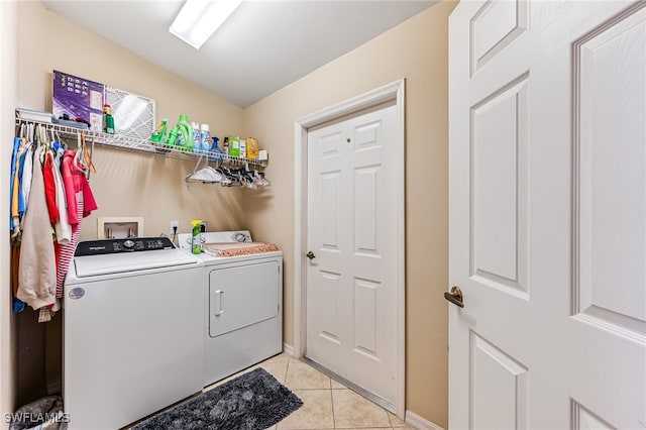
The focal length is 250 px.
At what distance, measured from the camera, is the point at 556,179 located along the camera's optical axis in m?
0.60

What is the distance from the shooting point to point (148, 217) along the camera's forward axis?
2131mm

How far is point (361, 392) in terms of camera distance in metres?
1.79

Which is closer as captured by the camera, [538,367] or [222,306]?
[538,367]

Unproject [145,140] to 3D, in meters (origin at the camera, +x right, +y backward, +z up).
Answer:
(-1.32, -1.86, 0.55)

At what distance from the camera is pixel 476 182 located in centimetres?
88

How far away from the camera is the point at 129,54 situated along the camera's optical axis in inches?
80.0

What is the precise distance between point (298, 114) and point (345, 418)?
2267mm

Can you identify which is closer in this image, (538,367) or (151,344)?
(538,367)

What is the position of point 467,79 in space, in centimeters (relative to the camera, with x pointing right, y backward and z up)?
(54, -94, 51)

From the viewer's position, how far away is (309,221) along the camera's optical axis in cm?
220

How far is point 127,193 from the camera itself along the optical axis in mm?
2029

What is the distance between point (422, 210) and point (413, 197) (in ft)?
0.32

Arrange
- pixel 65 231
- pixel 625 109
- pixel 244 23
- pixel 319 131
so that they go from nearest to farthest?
pixel 625 109 < pixel 65 231 < pixel 244 23 < pixel 319 131

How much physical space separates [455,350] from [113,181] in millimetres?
2498

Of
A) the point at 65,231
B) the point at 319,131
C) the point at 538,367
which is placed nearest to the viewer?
the point at 538,367

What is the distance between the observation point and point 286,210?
2305 mm

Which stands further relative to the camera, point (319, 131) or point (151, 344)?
point (319, 131)

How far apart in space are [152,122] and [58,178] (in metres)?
0.92

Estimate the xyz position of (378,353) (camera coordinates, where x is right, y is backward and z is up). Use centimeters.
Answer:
(39, -176, -97)

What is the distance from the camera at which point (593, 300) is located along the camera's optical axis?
0.53 metres

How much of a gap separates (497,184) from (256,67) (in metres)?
2.02

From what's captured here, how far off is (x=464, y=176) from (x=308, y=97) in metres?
1.59
